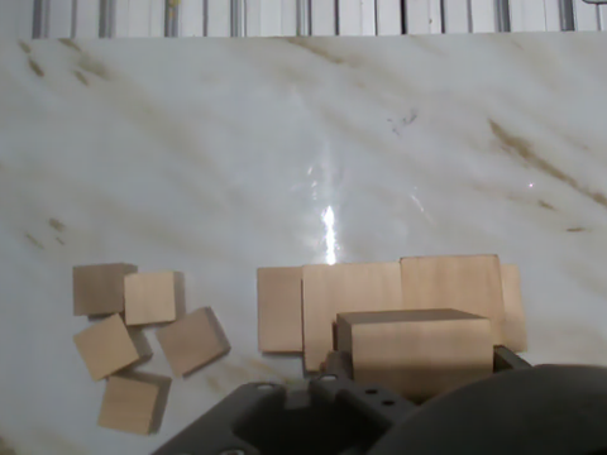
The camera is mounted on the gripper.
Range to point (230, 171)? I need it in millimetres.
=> Point (230, 171) is at a depth of 380 millimetres.
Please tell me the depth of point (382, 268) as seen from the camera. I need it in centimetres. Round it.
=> Along the camera's viewing axis, point (382, 268) is 27 centimetres out.
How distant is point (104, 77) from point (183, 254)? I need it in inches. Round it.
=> A straight line from point (183, 254) to point (104, 77) would be 5 inches long.
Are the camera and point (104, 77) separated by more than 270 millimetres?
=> Yes.
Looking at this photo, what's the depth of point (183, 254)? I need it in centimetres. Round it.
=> Point (183, 254) lies at roughly 37 centimetres from the camera.
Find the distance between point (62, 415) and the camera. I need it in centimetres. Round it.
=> From the viewpoint of this photo, point (62, 415) is 36 centimetres away.
